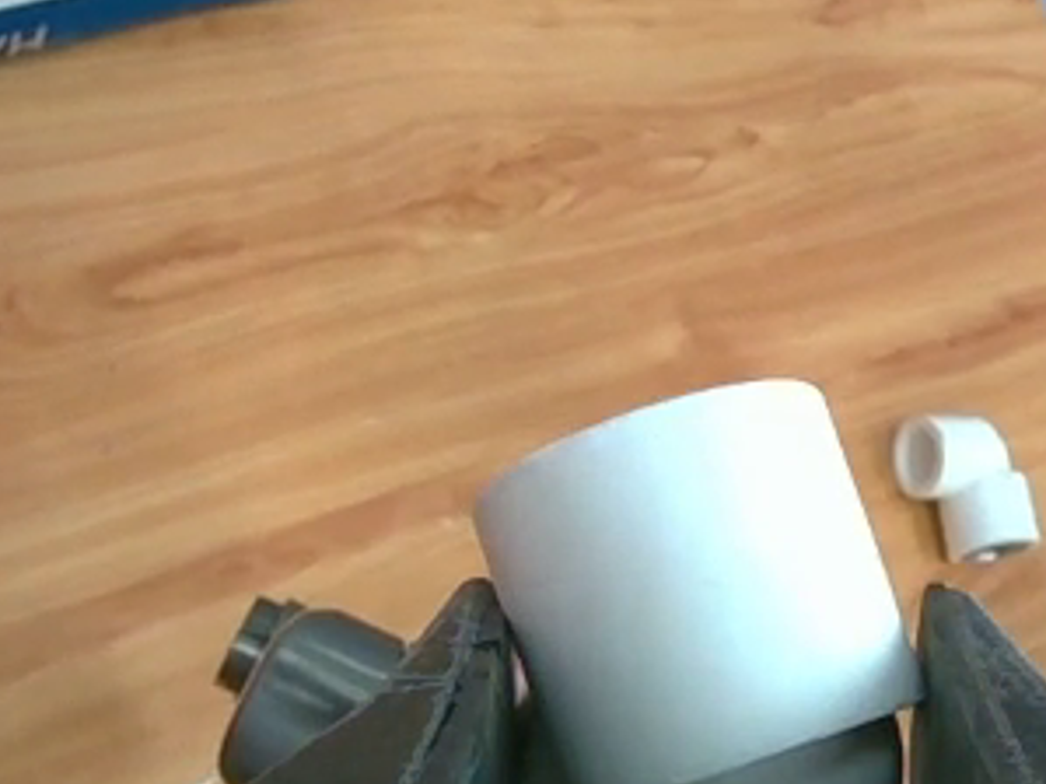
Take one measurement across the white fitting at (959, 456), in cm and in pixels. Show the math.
True size ≈ 4.6 cm
Opposite edges: (893, 456), (1009, 456)
Apparent size = 1009 - 893 = 116 px
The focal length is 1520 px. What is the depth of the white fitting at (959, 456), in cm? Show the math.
Depth = focal length * true size / apparent size = 1520 * 4.6 / 116 = 60.3 cm
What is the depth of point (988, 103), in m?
0.758
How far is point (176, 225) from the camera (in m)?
0.469
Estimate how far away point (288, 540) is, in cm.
45.4
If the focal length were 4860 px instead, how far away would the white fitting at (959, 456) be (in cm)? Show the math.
Depth = focal length * true size / apparent size = 4860 * 4.6 / 116 = 192.7 cm
